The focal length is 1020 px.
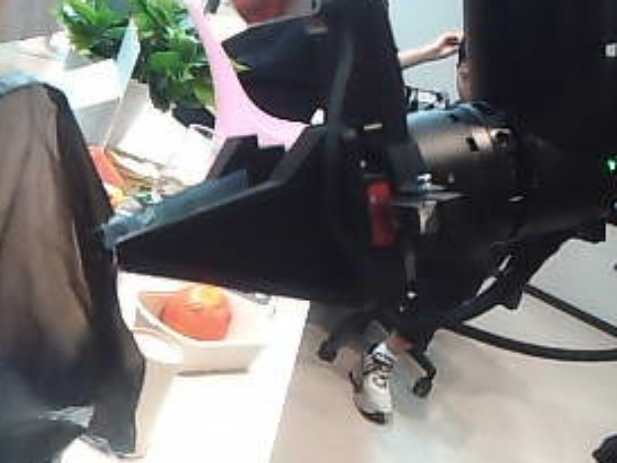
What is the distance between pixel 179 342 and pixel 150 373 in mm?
203

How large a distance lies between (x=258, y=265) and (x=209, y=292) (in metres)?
0.816

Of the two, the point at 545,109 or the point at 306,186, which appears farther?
the point at 545,109

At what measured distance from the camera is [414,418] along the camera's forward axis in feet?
11.292

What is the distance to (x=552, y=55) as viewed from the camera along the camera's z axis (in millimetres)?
381

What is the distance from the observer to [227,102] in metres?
1.535

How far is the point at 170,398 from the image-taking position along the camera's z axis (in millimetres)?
1037

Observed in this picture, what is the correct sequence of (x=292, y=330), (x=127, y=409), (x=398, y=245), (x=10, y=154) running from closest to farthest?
(x=398, y=245), (x=10, y=154), (x=127, y=409), (x=292, y=330)

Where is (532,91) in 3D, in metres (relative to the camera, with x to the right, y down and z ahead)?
(0.081, -0.051, 0.388)

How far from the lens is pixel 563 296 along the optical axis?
5.646m

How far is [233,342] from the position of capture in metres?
1.139

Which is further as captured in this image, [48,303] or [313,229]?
[48,303]

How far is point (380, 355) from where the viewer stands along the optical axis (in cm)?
358.0

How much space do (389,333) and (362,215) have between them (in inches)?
137.86

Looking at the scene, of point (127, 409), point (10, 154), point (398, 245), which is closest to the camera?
point (398, 245)

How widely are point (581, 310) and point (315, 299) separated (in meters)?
5.526

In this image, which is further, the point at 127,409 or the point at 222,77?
the point at 222,77

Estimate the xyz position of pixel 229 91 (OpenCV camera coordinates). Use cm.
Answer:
(-11.9, -20.9, 154.5)

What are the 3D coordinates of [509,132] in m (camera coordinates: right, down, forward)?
(0.073, -0.036, 0.385)

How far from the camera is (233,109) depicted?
1.539m

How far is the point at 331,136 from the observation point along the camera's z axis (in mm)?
335

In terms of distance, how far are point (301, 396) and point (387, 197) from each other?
2.915 m
